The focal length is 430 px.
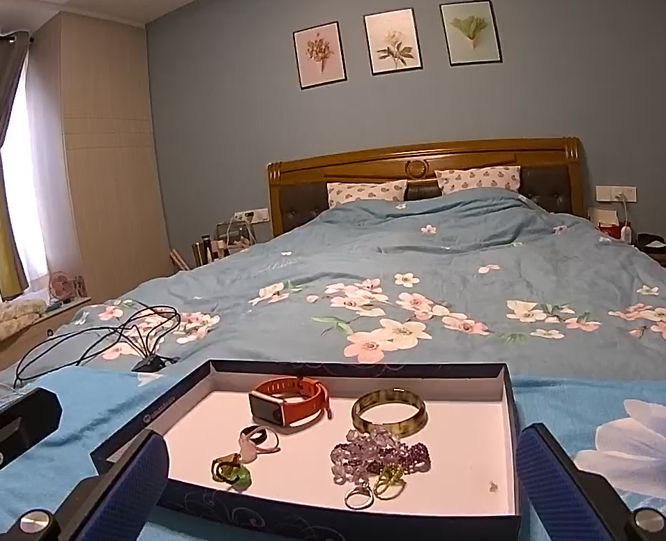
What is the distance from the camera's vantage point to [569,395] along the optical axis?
316 mm

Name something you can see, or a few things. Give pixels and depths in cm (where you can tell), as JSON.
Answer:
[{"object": "orange watch", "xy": [288, 399]}, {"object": "green bangle", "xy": [388, 410]}, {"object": "purple bead bracelet", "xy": [381, 453]}, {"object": "shallow dark-blue box", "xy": [337, 519], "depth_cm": 20.1}]

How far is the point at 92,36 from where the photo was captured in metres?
2.26

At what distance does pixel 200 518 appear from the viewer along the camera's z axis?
0.783 feet

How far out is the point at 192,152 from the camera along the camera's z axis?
2815mm

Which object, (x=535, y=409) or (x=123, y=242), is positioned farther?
(x=123, y=242)

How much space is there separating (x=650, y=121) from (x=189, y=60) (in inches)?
116.51

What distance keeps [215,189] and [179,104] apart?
71.2 centimetres

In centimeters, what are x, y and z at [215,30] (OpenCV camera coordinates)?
(-80.9, -168.0, 255.6)

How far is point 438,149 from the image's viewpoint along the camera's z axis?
2.22 m

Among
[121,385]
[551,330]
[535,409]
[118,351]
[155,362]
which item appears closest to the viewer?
[535,409]

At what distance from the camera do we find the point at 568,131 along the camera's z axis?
6.579 feet

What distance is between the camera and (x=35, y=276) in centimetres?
229.4

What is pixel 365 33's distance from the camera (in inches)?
88.73

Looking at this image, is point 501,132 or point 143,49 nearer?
point 501,132

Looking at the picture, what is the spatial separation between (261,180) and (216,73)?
84.3cm

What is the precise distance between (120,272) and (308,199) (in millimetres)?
1332

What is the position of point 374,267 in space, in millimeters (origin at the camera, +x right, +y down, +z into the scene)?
(106, -8, 1085)
